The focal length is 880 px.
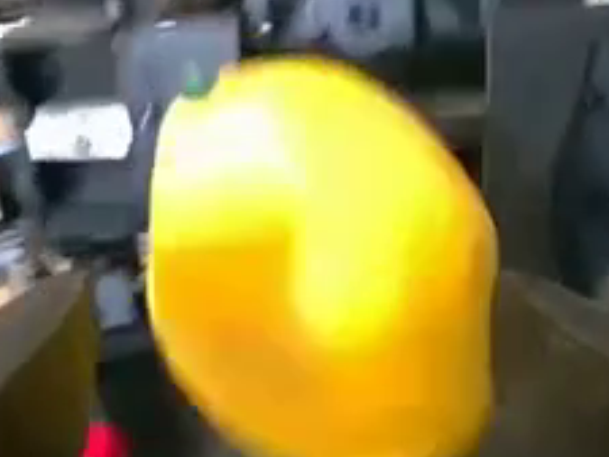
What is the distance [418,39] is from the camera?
0.646 ft

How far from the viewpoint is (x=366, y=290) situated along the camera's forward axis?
0.12 meters

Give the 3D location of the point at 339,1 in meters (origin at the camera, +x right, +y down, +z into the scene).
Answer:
(0.008, -0.053, 0.202)

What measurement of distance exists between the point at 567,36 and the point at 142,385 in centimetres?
44.6

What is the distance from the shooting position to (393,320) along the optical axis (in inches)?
4.78

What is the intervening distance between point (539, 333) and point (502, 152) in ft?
0.30

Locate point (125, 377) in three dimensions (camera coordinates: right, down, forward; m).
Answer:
(-0.120, 0.098, 0.584)

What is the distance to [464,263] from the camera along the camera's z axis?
12.6cm

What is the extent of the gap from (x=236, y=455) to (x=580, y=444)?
0.42 meters

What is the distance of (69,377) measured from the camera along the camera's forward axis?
89mm

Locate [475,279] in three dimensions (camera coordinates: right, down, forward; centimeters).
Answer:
(2.4, 0.7, 12.7)

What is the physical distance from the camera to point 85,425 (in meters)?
0.10

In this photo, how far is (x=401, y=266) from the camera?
12.1 cm

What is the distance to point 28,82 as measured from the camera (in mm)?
221

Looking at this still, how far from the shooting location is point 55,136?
0.22 meters
